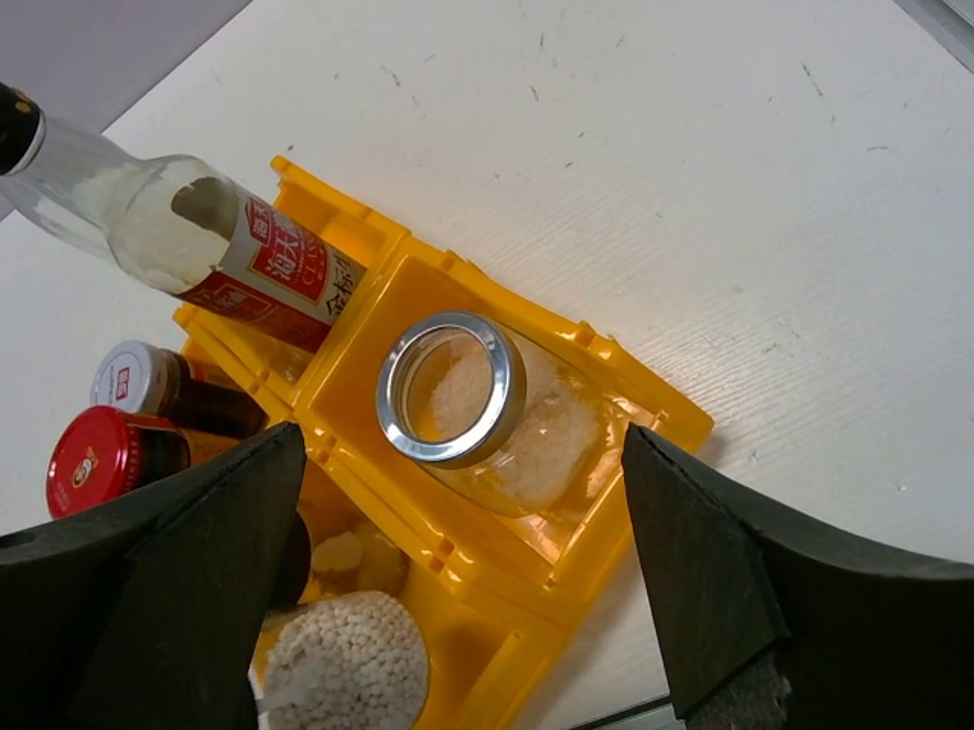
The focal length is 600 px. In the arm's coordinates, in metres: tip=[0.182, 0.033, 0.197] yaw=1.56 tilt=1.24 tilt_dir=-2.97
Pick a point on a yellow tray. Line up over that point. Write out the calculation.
Yellow tray: at (498, 593)
Spot straight below the gripper: (615, 496)
Error right in the picture ≈ -0.050 m
Error up in the picture ≈ -0.044 m
Picture right, in the arm's axes = (cos(yaw), sin(yaw)) = (cos(1.56), sin(1.56)) = (0.011, 1.000)
Picture up, in the arm's axes = (-sin(yaw), cos(yaw)) = (-1.000, 0.011)
Move = error right * picture right + error up * picture up = -0.050 * (0.011, 1.000) + (-0.044) * (-1.000, 0.011) = (0.043, -0.050) m
Target = tip + move = (0.182, 0.033) + (0.043, -0.050) = (0.225, -0.017) m
Length of the move = sqrt(0.043^2 + (-0.050)^2) = 0.066 m
Lined up before the move (within 0.02 m)? 0.066 >= 0.02, so no
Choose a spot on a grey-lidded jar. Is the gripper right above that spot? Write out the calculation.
Grey-lidded jar: at (506, 422)
Spot straight below the gripper: (615, 496)
Error right in the picture ≈ -0.028 m
Error up in the picture ≈ 0.025 m
Picture right, in the arm's axes = (cos(yaw), sin(yaw)) = (cos(1.56), sin(1.56)) = (0.011, 1.000)
Picture up, in the arm's axes = (-sin(yaw), cos(yaw)) = (-1.000, 0.011)
Move = error right * picture right + error up * picture up = -0.028 * (0.011, 1.000) + 0.025 * (-1.000, 0.011) = (-0.025, -0.028) m
Target = tip + move = (0.182, 0.033) + (-0.025, -0.028) = (0.157, 0.005) m
Length of the move = sqrt((-0.025)^2 + (-0.028)^2) = 0.038 m
Lined up (within 0.02 m)? 0.038 >= 0.02, so no
